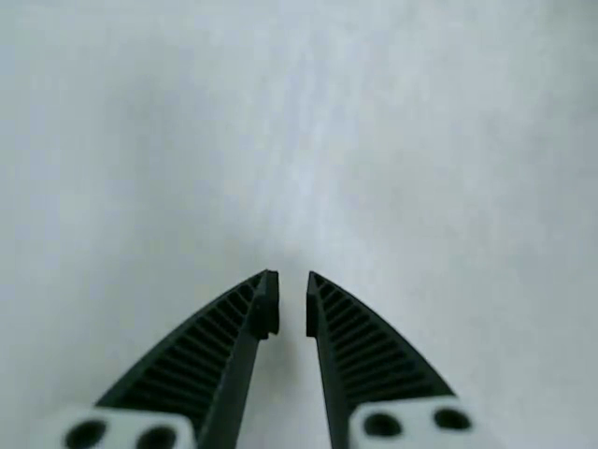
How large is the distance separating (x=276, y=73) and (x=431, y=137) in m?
0.065

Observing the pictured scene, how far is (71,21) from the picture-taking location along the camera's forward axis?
19.6 centimetres

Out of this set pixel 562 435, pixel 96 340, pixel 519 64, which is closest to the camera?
pixel 562 435

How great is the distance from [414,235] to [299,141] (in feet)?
0.179

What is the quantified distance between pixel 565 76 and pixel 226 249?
0.131 metres

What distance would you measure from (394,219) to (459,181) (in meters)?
0.025

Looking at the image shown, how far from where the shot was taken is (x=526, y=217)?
13.5 cm

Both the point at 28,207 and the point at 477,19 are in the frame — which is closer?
the point at 477,19

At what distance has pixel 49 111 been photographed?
19.1 cm

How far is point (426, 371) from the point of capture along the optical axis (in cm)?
8.5

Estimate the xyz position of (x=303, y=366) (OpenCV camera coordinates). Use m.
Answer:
(0.001, 0.048, 0.143)

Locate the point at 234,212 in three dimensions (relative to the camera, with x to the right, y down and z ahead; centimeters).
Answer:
(-2.5, -0.4, 16.1)

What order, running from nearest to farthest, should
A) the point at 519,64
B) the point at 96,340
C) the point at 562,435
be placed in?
the point at 562,435 → the point at 519,64 → the point at 96,340

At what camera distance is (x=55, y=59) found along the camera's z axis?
19.6 cm

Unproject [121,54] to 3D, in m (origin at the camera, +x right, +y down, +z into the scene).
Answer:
(-0.079, -0.074, 0.187)

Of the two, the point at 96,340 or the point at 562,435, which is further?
the point at 96,340

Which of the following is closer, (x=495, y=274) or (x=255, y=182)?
(x=495, y=274)

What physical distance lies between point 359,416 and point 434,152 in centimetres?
10.0

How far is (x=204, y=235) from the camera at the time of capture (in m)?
0.162

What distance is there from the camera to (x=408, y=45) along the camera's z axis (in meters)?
0.154

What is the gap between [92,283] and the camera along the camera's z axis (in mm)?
170

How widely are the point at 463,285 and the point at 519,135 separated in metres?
0.053

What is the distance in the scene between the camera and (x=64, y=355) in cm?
16.7
